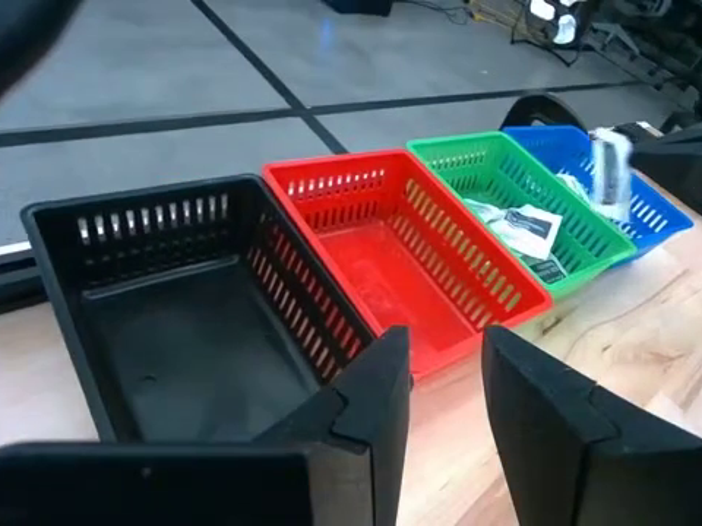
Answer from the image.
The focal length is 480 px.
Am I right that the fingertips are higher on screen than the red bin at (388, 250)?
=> no
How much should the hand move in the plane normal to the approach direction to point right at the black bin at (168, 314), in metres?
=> left: 0.134 m, down: 0.052 m
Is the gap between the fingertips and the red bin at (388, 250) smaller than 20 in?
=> yes
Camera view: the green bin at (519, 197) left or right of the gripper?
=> right
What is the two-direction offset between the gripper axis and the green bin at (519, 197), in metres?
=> right: 0.086 m, down: 0.027 m
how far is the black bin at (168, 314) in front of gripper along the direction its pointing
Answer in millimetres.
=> 127 mm
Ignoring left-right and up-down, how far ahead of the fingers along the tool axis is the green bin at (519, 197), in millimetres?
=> 303 mm
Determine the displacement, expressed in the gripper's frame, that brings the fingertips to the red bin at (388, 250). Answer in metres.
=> left: 0.023 m, down: 0.049 m, forward: 0.225 m
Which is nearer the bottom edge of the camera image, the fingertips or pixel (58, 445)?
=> pixel (58, 445)
